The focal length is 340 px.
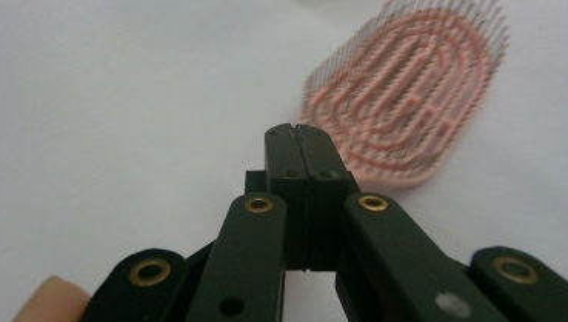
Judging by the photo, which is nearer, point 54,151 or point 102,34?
point 54,151

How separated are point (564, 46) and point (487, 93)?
0.065 meters

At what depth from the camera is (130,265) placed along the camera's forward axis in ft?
0.196

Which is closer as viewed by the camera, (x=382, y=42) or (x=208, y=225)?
(x=208, y=225)

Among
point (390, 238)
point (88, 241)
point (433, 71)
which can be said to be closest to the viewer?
point (390, 238)

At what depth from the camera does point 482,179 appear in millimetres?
160

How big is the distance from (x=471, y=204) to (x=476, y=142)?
35mm

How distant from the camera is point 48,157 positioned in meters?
0.167

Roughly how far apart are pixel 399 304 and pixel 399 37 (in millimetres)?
188

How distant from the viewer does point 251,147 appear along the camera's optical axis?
169mm

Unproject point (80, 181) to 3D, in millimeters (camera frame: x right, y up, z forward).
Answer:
(-100, -10, 160)

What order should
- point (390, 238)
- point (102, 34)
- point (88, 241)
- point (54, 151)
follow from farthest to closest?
point (102, 34)
point (54, 151)
point (88, 241)
point (390, 238)

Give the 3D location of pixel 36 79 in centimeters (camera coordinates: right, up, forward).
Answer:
(-15.0, 5.0, 19.5)

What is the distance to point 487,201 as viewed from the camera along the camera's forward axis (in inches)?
6.06

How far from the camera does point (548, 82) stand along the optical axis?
0.189m

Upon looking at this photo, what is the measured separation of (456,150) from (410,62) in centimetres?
5.9

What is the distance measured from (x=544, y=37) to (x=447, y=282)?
0.732 feet

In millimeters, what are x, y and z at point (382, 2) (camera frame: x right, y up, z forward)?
(66, 107, 228)

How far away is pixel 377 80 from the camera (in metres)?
0.187

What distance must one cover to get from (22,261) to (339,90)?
0.172 metres

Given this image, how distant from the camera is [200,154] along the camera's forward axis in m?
0.167

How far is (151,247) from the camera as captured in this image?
0.471 feet
